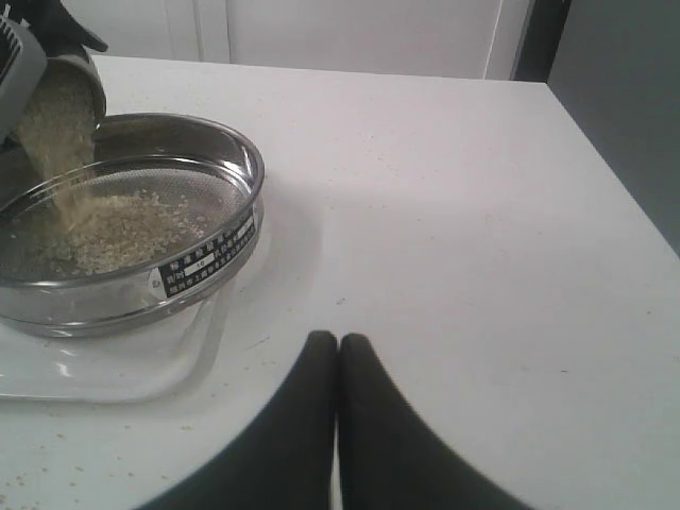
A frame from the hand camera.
The gap between the jaw tips and the sieve at (194, 167) is about 14.3 inches.
